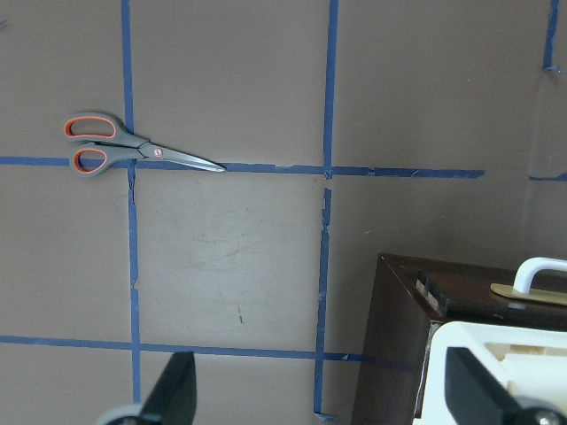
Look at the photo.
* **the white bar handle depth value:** 336 millimeters.
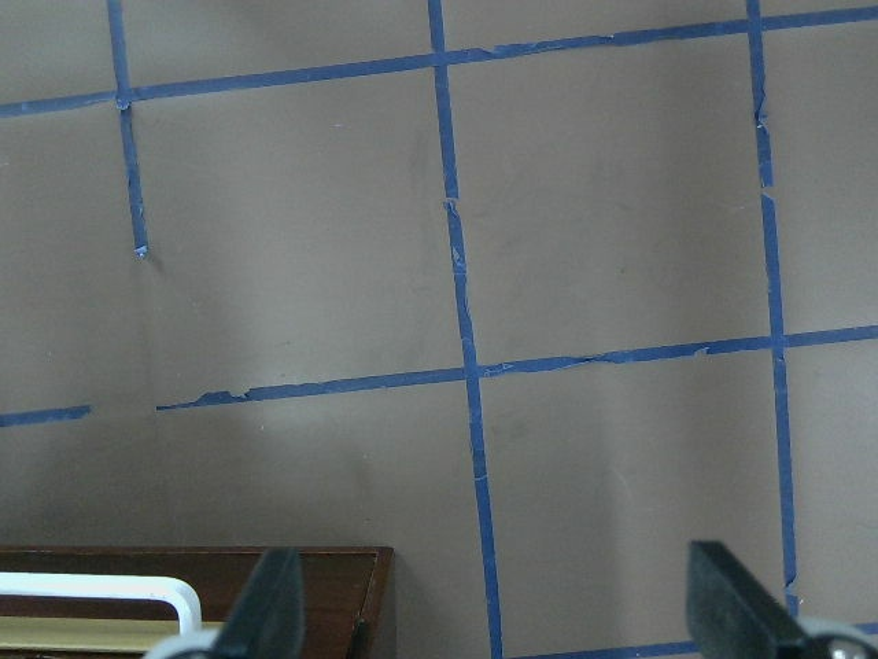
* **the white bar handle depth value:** 347 millimeters.
